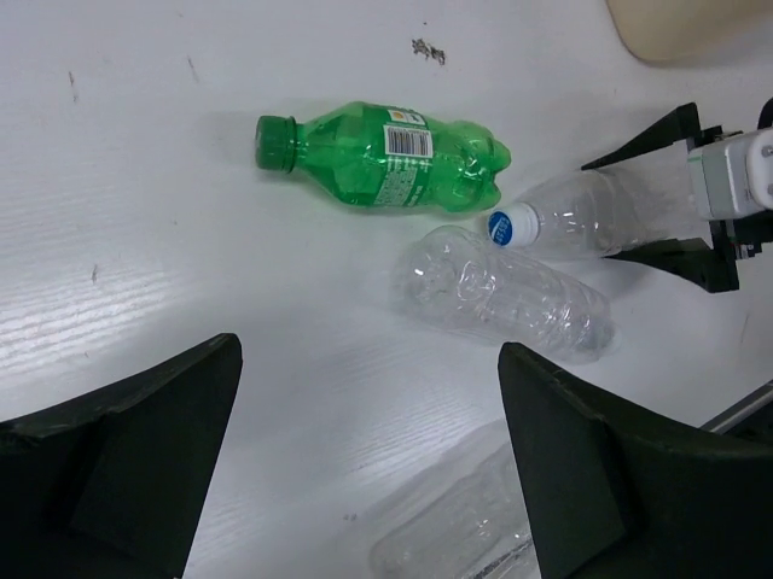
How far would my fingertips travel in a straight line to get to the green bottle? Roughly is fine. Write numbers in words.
fifteen centimetres
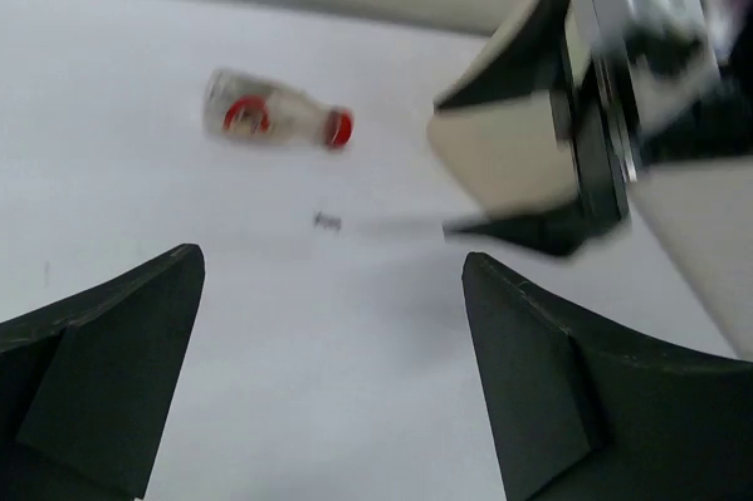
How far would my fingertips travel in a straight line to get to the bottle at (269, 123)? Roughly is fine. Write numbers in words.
thirty-four centimetres
